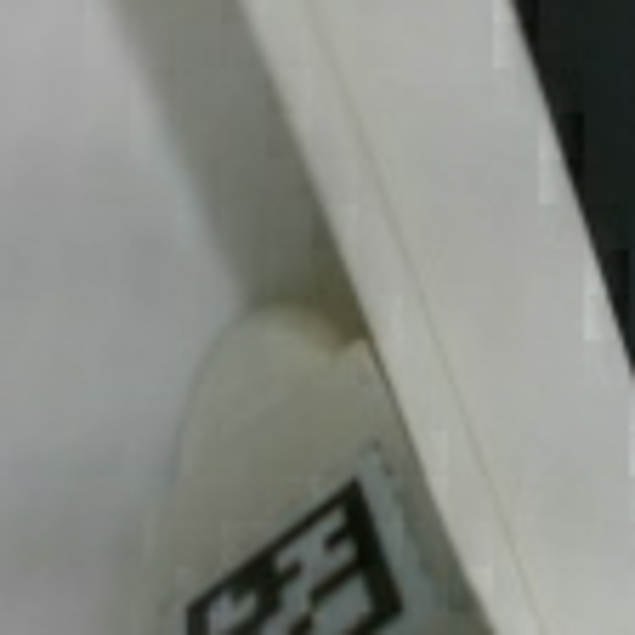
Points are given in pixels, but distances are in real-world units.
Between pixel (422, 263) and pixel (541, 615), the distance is 33mm.
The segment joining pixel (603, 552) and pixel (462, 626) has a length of 58mm.
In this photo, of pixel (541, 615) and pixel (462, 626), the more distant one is pixel (541, 615).
